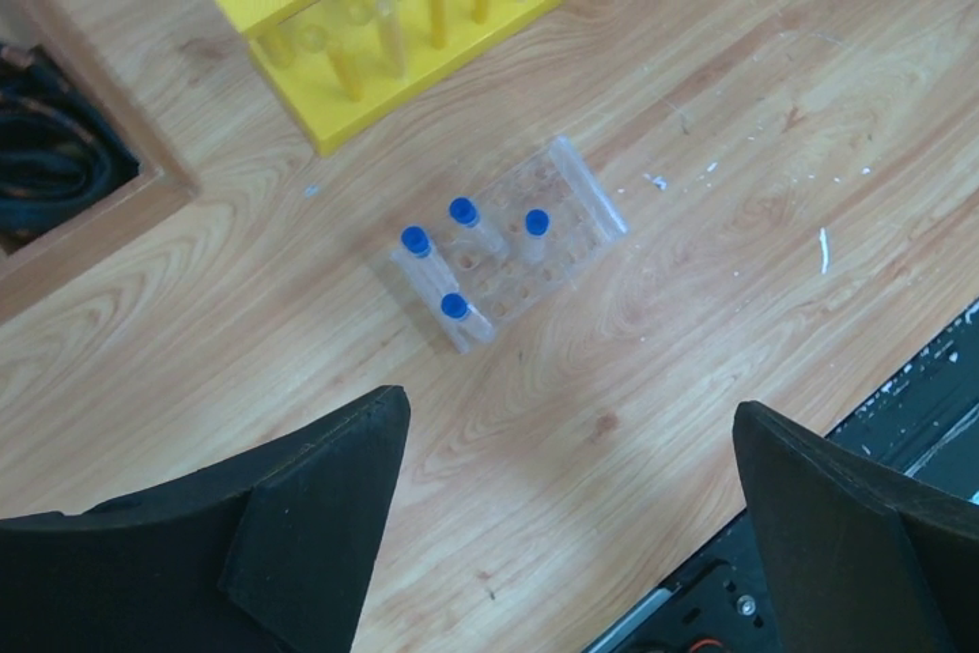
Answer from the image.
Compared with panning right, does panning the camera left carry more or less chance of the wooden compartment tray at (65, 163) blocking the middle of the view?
more
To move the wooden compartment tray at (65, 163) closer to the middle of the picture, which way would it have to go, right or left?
right
